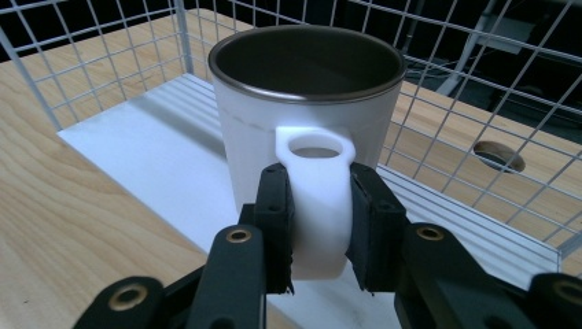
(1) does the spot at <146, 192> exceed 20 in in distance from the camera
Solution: Nope.
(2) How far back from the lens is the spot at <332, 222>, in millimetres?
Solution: It's about 83 mm away.
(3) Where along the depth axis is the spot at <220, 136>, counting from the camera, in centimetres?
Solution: The spot at <220, 136> sits about 28 cm away.
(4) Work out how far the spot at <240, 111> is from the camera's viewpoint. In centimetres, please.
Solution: About 11 cm from the camera.
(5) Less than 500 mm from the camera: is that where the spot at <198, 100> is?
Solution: Yep.
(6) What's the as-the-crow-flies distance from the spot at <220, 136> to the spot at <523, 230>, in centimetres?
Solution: Around 27 cm.
